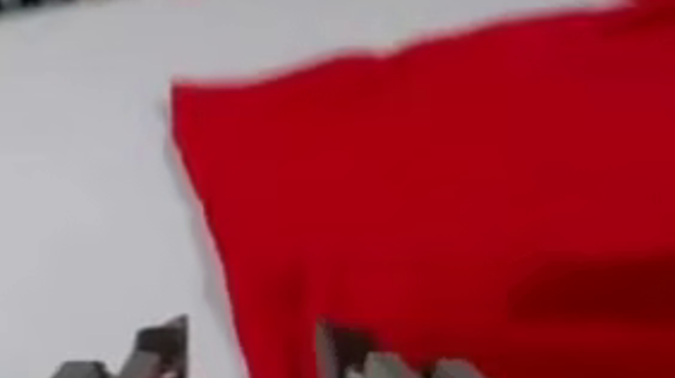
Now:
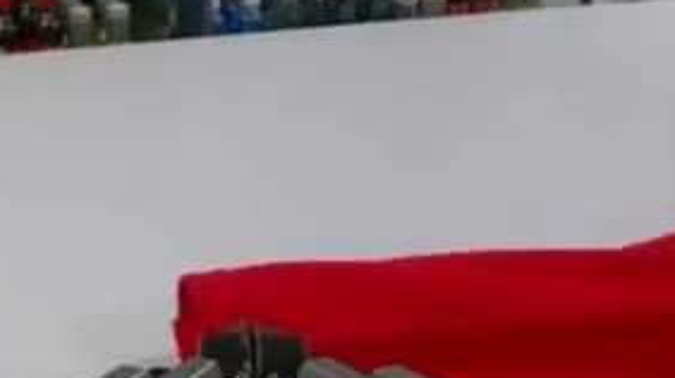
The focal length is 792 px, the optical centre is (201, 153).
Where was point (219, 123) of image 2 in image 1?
[257, 34]
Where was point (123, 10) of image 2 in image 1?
out of view
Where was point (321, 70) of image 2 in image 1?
out of view
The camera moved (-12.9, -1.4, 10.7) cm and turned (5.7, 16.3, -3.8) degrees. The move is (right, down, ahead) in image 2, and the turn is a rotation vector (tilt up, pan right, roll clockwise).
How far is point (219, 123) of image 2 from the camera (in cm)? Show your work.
In image 1: (257, 34)
Lens distortion: small
Without the rotation = (257, 34) rotated by (-5.7, -16.3, 3.8) degrees = (35, 109)
Shift in x = 35 − 219 = -184 px
Pixels from centre = 35 − 201 = -166 px
Depth = (focal length × move right − pixels from centre × move ahead) / shift = (792 × (-12.9) − (-166) × 10.7) / (-184) = (-10216.8 − (-1776.2)) / (-184) = -8440.6 / (-184) = 45.9 cm
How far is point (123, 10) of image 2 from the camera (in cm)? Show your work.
In image 1: out of view, so can't triangulate
Estimated depth ≈ 140.4 cm
